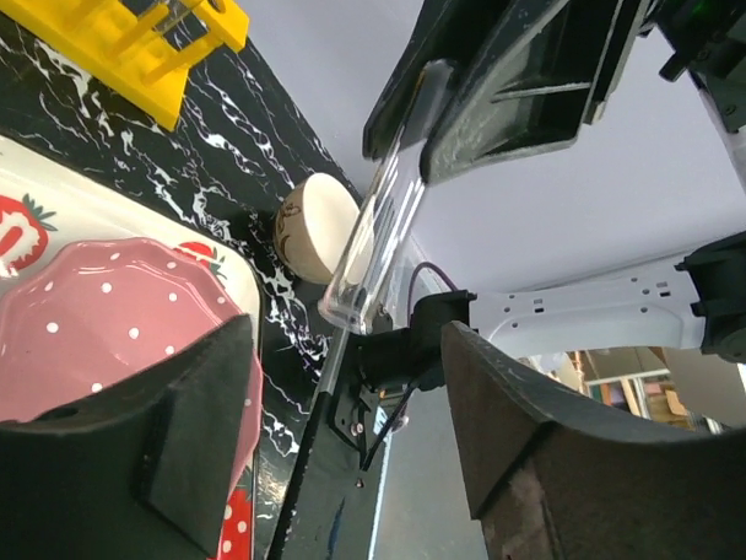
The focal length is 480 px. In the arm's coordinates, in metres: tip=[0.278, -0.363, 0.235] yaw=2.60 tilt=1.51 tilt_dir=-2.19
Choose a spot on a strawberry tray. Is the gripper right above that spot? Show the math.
Strawberry tray: pixel (27, 206)
Going straight down, the gripper lands at: (12, 437)
Gap right in the image ≈ -0.045 m (measured in the arm's xy plane; from this camera angle, the point appears right of the landing spot)
Gap up in the image ≈ 0.128 m
Image right, in the arm's axes = (cos(yaw), sin(yaw)) = (cos(2.60), sin(2.60)) = (-0.857, 0.516)
Image up, in the arm's axes = (-sin(yaw), cos(yaw)) = (-0.516, -0.857)
Move = gap right × image right + gap up × image up = -0.045 × (-0.857, 0.516) + 0.128 × (-0.516, -0.857) = (-0.027, -0.133) m
Goal = tip + move = (0.278, -0.363) + (-0.027, -0.133) = (0.251, -0.496) m
Length of the move = √((-0.027)² + (-0.133)²) = 0.136 m
Lined up (within 0.02 m)? 0.136 ≥ 0.02, so no
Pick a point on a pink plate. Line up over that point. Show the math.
Pink plate: pixel (112, 307)
Going straight down, the gripper lands at: (12, 437)
Gap right in the image ≈ 0.022 m
Gap up in the image ≈ 0.087 m
Image right, in the arm's axes = (cos(yaw), sin(yaw)) = (cos(2.60), sin(2.60)) = (-0.857, 0.516)
Image up, in the arm's axes = (-sin(yaw), cos(yaw)) = (-0.516, -0.857)
Move = gap right × image right + gap up × image up = 0.022 × (-0.857, 0.516) + 0.087 × (-0.516, -0.857) = (-0.064, -0.063) m
Goal = tip + move = (0.278, -0.363) + (-0.064, -0.063) = (0.214, -0.426) m
Length of the move = √((-0.064)² + (-0.063)²) = 0.090 m
Lined up before the move (within 0.02 m)? 0.090 ≥ 0.02, so no
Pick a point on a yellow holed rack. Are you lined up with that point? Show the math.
Yellow holed rack: pixel (76, 14)
Going straight down, the gripper lands at: (12, 437)
Gap right in the image ≈ -0.080 m (measured in the arm's xy plane; from this camera angle, the point appears right of the landing spot)
Gap up in the image ≈ 0.276 m
Image right, in the arm's axes = (cos(yaw), sin(yaw)) = (cos(2.60), sin(2.60)) = (-0.857, 0.516)
Image up, in the arm's axes = (-sin(yaw), cos(yaw)) = (-0.516, -0.857)
Move = gap right × image right + gap up × image up = -0.080 × (-0.857, 0.516) + 0.276 × (-0.516, -0.857) = (-0.074, -0.278) m
Goal = tip + move = (0.278, -0.363) + (-0.074, -0.278) = (0.204, -0.641) m
Length of the move = √((-0.074)² + (-0.278)²) = 0.288 m
Lined up (within 0.02 m)? 0.288 ≥ 0.02, so no
